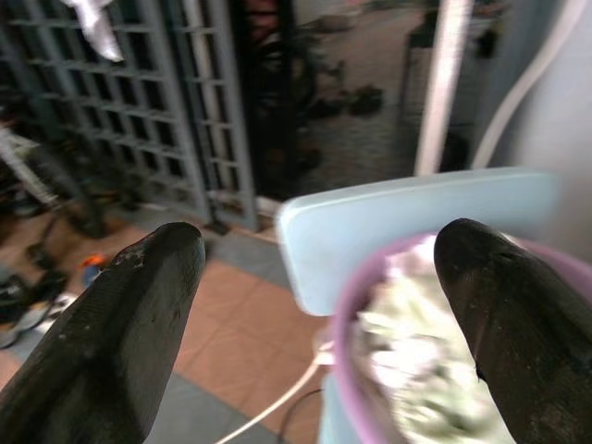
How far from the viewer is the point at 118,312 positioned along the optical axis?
61 mm

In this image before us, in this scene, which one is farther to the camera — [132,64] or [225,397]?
[132,64]

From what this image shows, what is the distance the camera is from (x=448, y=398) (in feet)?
0.939

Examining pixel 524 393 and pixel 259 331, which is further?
pixel 259 331

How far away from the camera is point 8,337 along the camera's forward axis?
3.404ft

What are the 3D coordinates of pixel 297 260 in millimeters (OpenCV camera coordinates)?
(-3, 52, 483)

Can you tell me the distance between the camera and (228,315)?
42.29 inches

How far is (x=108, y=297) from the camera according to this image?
0.063 meters

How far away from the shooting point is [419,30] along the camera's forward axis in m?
0.895

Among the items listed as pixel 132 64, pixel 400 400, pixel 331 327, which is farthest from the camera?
pixel 132 64

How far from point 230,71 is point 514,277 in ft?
3.433

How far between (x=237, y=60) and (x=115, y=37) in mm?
414

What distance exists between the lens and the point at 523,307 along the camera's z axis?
0.215 ft

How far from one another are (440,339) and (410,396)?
0.183 ft

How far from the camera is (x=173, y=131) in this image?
4.048ft

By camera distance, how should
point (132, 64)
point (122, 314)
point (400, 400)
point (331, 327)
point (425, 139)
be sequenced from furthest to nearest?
point (132, 64) → point (425, 139) → point (331, 327) → point (400, 400) → point (122, 314)

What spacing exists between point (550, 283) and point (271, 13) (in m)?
1.088

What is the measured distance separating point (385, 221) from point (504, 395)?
40.7cm

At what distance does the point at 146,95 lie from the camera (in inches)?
46.82

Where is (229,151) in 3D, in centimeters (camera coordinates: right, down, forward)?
(-22.6, -22.4, 120.3)

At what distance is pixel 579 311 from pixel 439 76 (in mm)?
967

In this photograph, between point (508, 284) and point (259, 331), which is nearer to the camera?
point (508, 284)

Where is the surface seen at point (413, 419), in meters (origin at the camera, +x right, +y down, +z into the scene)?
(0.090, 0.157, 0.290)
